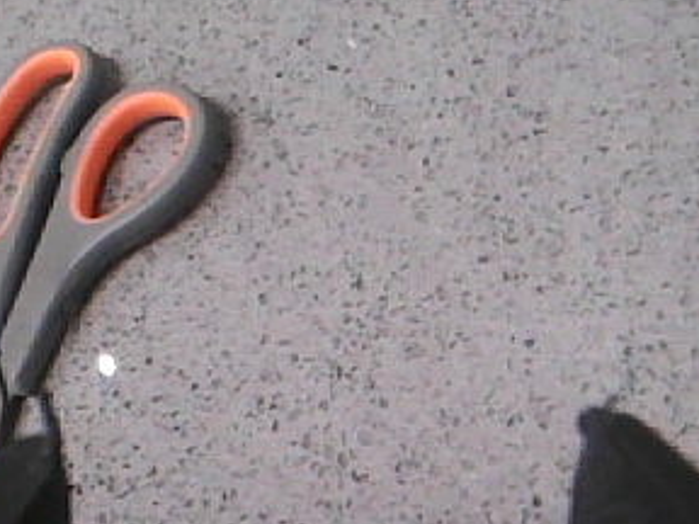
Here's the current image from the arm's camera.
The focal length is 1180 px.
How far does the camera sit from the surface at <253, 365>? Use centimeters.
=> 29.3 cm
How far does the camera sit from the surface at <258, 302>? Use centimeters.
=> 30.1 cm
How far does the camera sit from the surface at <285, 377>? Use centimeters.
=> 29.0 cm
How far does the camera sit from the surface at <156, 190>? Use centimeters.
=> 31.0 cm
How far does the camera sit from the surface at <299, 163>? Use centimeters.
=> 31.8 cm
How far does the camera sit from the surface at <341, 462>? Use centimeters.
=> 27.6 cm
